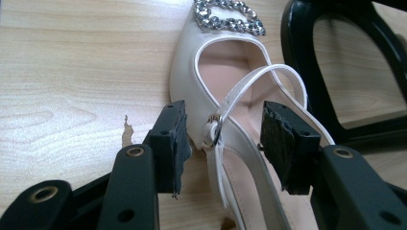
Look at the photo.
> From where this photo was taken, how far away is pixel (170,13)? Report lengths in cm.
18.8 centimetres
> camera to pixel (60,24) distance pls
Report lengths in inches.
5.8 inches
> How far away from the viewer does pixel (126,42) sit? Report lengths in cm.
16.4 centimetres
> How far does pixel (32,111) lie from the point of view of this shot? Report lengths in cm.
12.7 centimetres
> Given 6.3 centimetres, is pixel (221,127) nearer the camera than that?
no
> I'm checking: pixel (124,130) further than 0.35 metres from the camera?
no
